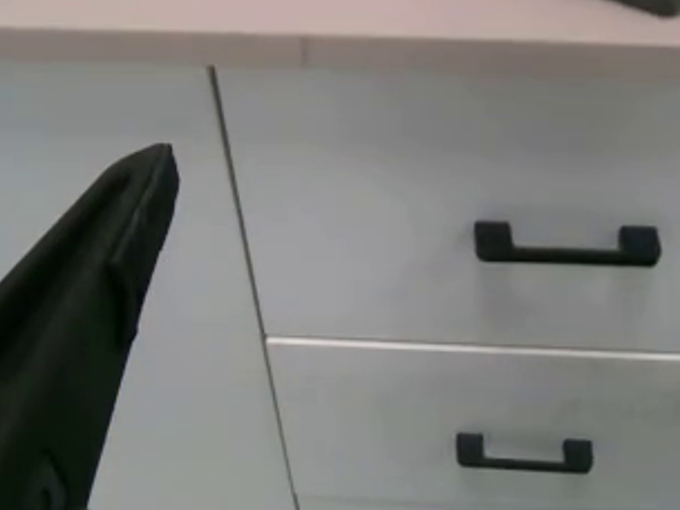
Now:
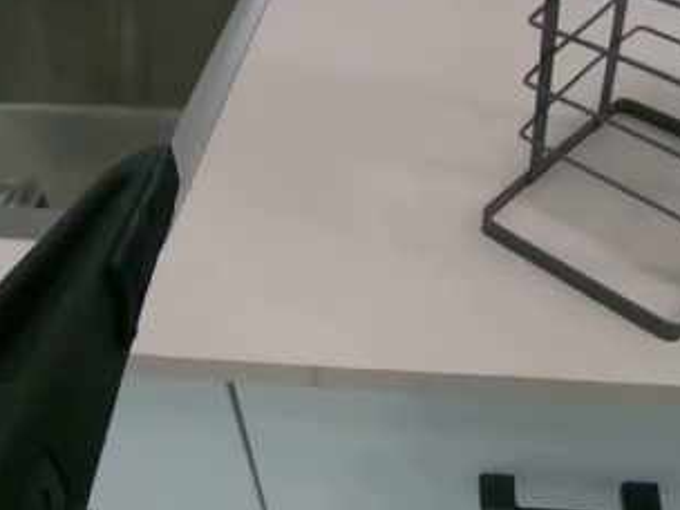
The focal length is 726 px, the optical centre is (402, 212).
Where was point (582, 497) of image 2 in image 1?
[584, 239]
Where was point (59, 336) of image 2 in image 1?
on the gripper
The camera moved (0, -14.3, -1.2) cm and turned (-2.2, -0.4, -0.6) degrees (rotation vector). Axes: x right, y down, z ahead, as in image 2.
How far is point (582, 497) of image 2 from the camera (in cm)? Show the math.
Match in image 1: (584, 239)
Lens distortion: small
Corrected for the turn = (584, 239) rotated by (2.2, 0.4, 0.6) degrees = (589, 213)
Parallax in y = 213 - 497 = -284 px
Pixels from centre = 213 - 212 = 1 px
Depth = (focal length * move down - pixels from centre * move ahead) / parallax = (726 * (-14.3) - 1 * (-1.2)) / (-284) = (-10381.8 - (-1.2)) / (-284) = -10380.6 / (-284) = 36.6 cm
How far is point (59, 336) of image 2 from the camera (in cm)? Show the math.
Match in image 1: it moves with the camera, so can't triangulate
Depth by eye ≈ 8.3 cm
